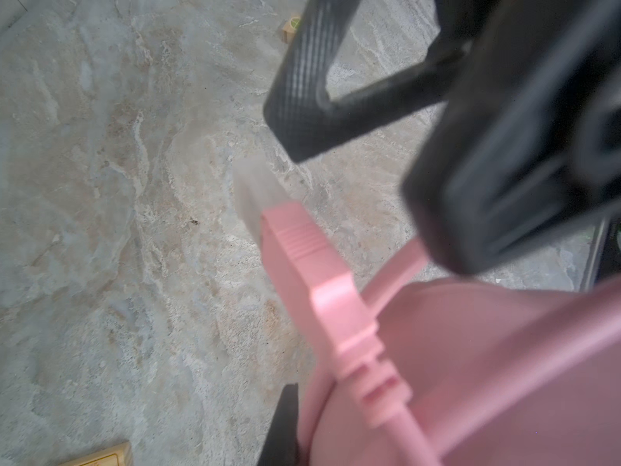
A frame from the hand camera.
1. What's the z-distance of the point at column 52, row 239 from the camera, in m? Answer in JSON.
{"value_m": 0.242}
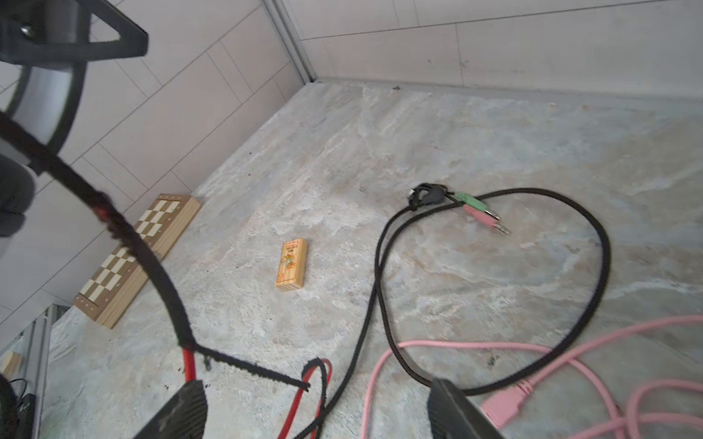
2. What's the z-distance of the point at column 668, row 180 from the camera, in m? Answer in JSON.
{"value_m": 0.278}
